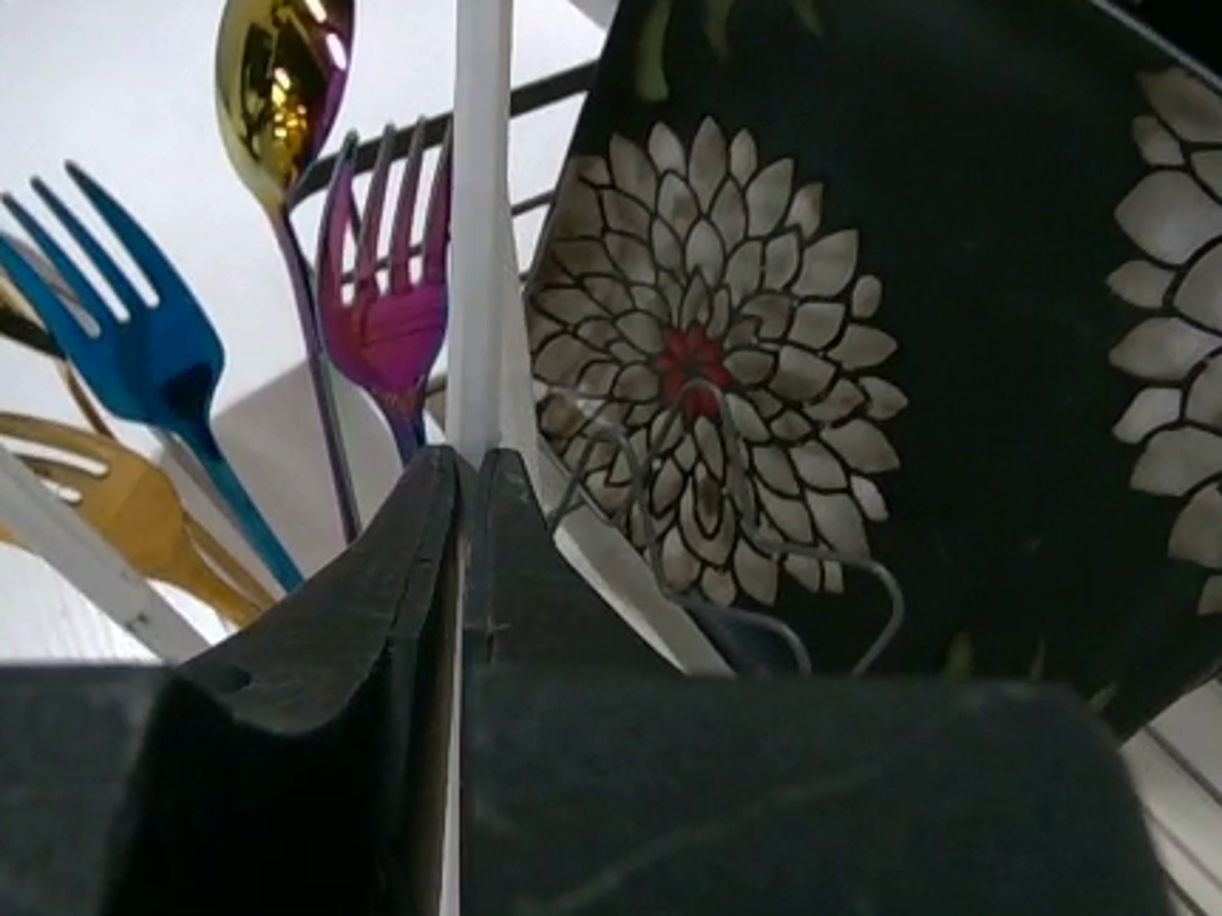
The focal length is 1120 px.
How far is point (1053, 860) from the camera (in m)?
0.030
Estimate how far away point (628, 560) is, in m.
0.334
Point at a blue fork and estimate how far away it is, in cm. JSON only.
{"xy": [151, 361], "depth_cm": 19.4}
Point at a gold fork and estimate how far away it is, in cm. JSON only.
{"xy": [120, 494], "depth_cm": 20.5}
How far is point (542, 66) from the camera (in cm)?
57.9
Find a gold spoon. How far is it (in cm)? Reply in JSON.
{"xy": [290, 12], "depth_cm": 23.2}
